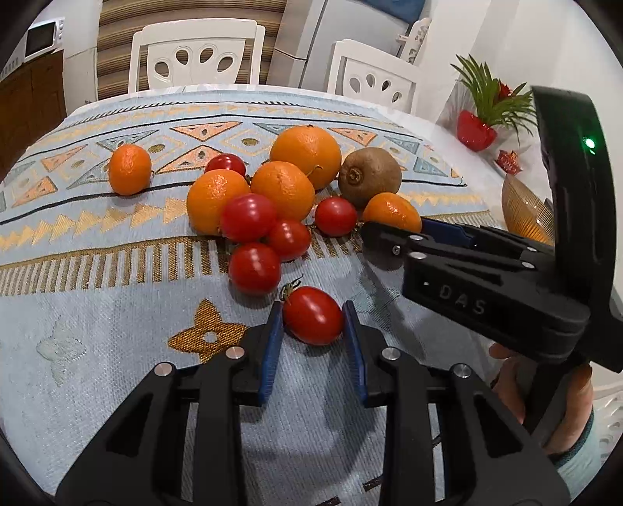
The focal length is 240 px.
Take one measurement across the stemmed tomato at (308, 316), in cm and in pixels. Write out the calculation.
True size ≈ 2.7 cm
Edge pixels: (297, 338), (322, 290)
Apparent size = sqrt((322 - 297)^2 + (338 - 290)^2) = 54 px
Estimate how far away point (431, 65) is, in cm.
62.8
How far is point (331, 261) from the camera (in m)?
0.161
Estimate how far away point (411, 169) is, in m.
0.292
